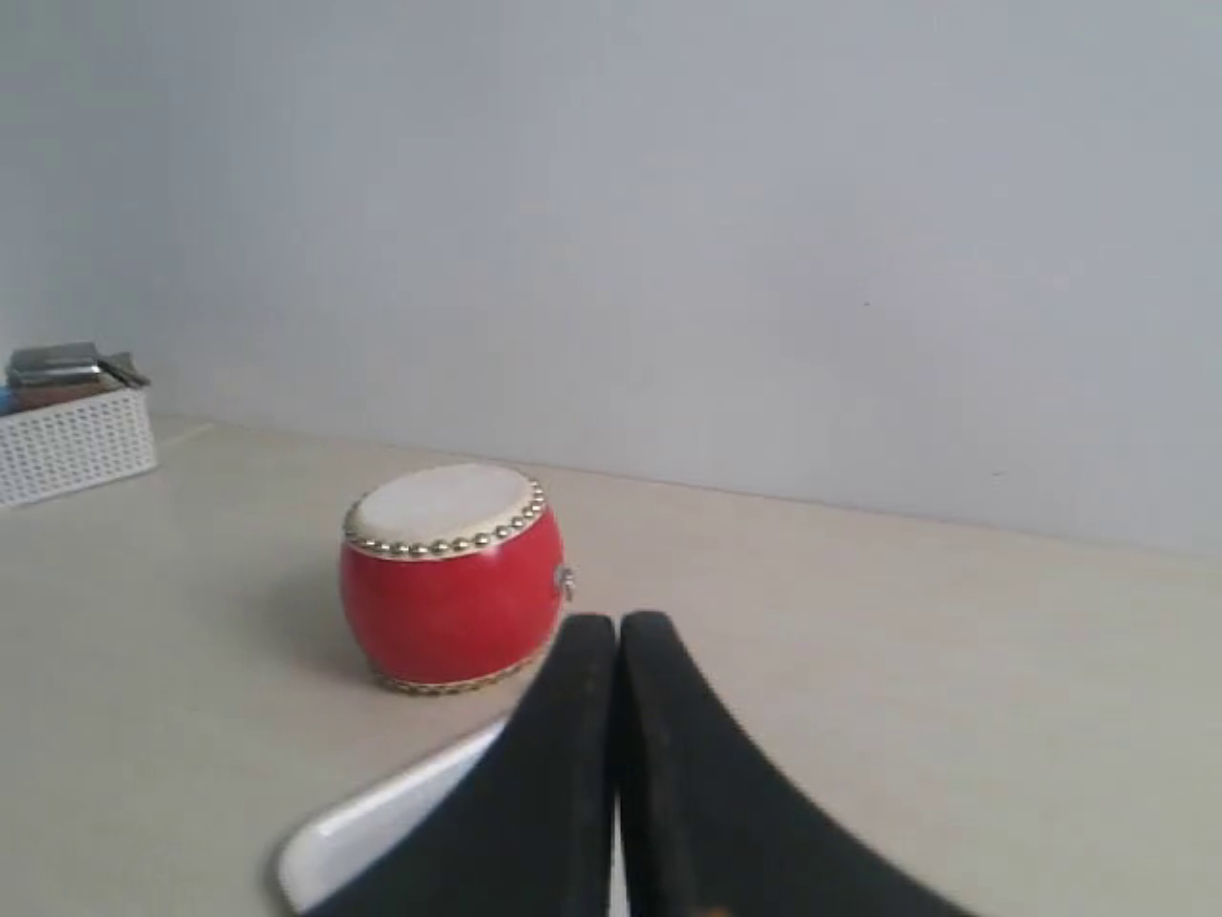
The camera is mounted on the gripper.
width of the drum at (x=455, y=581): 5.3 inches
